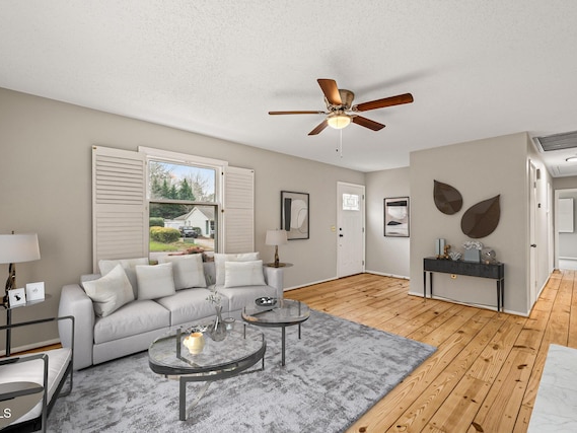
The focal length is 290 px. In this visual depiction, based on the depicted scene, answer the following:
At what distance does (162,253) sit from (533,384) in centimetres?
418

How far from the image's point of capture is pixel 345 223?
6.79m

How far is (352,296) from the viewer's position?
202 inches

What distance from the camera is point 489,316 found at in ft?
13.0

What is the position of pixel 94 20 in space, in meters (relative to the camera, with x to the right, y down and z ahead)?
(-1.27, -1.29, 1.99)

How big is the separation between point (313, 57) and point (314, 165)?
150 inches

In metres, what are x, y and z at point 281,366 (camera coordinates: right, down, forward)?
(-0.06, 1.36, 2.66)

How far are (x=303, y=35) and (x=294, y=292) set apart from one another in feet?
14.2

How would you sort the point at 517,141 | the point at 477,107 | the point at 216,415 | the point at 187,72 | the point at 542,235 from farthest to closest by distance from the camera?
1. the point at 542,235
2. the point at 517,141
3. the point at 477,107
4. the point at 187,72
5. the point at 216,415

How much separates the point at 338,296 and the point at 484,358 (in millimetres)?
2564

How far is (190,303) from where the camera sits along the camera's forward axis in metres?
3.27

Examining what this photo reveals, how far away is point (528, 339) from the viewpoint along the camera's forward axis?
3.19 metres

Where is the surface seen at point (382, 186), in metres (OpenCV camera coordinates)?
(2.31, -0.74, 7.01)

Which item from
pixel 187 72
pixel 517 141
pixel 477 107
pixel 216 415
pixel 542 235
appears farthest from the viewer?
pixel 542 235

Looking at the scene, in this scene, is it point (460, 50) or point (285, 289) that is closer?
point (460, 50)

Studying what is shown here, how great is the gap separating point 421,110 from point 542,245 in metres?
4.19

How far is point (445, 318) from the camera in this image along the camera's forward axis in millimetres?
3907

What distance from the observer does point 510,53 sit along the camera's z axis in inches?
84.9

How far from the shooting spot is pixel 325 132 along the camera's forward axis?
4.15 m

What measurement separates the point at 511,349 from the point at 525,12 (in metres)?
3.04

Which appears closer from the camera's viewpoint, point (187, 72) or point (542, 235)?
point (187, 72)

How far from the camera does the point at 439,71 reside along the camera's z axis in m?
2.45

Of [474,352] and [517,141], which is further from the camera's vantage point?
[517,141]
